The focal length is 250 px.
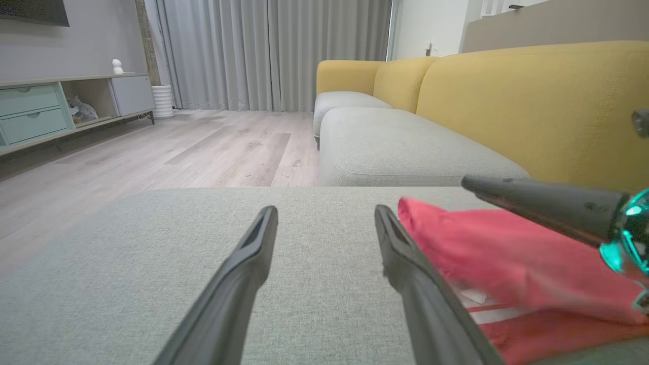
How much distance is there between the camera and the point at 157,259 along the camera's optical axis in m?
0.26

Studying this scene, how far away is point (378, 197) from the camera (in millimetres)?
395

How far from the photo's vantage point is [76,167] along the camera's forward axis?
144.9cm

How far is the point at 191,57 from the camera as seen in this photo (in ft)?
10.54

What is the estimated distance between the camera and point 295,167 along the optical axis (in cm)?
154.3

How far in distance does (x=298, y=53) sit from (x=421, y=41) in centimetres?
166.1

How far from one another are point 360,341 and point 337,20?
12.104 ft

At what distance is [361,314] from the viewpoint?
0.659 ft

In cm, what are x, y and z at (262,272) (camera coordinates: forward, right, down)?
(8.1, -2.0, 2.6)

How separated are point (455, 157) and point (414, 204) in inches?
18.82

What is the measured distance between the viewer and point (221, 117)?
2925mm

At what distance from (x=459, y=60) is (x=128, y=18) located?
3217 millimetres

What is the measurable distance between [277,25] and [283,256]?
361.7cm

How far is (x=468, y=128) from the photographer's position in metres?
1.00

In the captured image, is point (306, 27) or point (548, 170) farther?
point (306, 27)

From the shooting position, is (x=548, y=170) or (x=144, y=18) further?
(x=144, y=18)

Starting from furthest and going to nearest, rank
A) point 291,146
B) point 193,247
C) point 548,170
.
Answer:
1. point 291,146
2. point 548,170
3. point 193,247

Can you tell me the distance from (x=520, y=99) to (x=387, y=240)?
3.043ft

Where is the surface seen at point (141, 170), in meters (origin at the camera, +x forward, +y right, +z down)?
(1.445, -1.086, -0.136)

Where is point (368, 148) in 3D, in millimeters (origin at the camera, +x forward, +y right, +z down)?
(713, 127, -129)

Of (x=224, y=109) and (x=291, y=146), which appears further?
(x=224, y=109)

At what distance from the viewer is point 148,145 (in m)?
1.90

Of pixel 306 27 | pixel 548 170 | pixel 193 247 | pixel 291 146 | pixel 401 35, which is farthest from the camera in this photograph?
pixel 306 27
